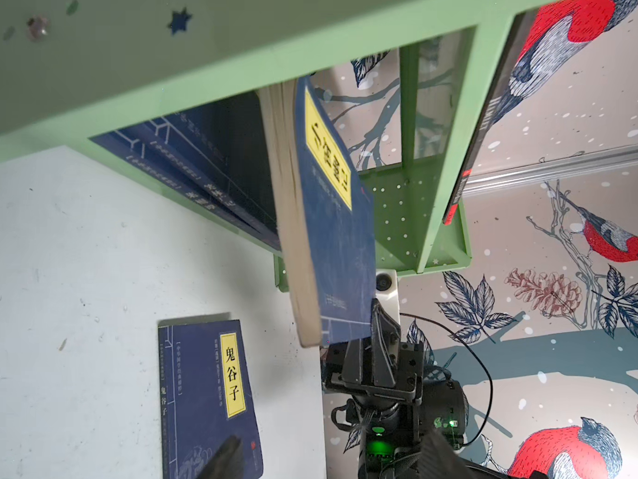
To spot the navy book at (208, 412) near the end of an edge-to-edge sweep of the photo, should the sweep begin at the right or left edge? Return JSON. Answer: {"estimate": "right"}
If the wrist turned the camera away from the navy book, would it be turning right or left? Return JSON. Answer: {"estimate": "right"}
